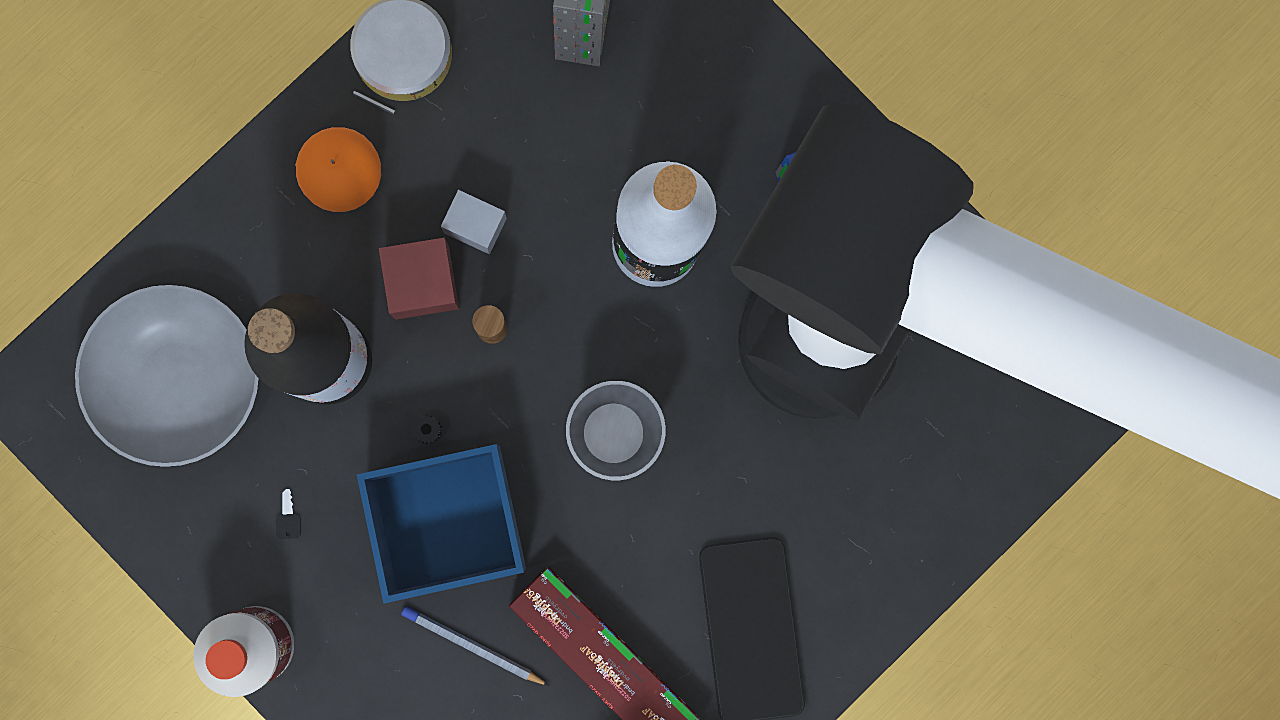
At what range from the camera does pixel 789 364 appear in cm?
138.9

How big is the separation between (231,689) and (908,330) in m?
0.61

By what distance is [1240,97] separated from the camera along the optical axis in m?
2.52

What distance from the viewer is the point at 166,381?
154.2 centimetres

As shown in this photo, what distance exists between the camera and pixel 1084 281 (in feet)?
3.52

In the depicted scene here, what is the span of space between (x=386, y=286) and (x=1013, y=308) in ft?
2.04

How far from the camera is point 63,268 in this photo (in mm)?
2438

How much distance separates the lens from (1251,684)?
2.46 metres

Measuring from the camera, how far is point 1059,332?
1.06 meters

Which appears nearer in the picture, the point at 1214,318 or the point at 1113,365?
the point at 1113,365

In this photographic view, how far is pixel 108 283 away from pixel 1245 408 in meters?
0.95

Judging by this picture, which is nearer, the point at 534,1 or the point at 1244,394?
the point at 1244,394

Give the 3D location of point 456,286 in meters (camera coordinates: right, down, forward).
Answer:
(-0.159, -0.064, 1.561)

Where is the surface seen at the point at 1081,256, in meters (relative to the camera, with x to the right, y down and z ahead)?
(0.609, -0.143, 2.492)

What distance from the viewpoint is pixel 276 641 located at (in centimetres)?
145.2

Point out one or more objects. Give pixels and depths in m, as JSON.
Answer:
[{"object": "bin", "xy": [441, 523], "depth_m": 1.544}, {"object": "bowl", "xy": [165, 376], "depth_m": 1.543}]

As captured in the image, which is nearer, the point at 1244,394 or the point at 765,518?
the point at 1244,394

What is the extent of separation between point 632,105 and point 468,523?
1.279 feet
